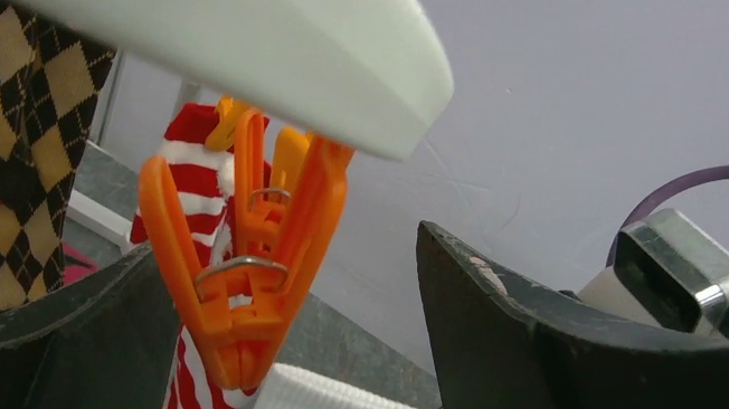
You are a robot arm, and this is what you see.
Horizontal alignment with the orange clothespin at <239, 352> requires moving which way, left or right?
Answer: Left
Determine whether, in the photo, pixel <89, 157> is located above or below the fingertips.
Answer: Above
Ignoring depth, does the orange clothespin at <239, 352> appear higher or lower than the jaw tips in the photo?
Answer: Lower
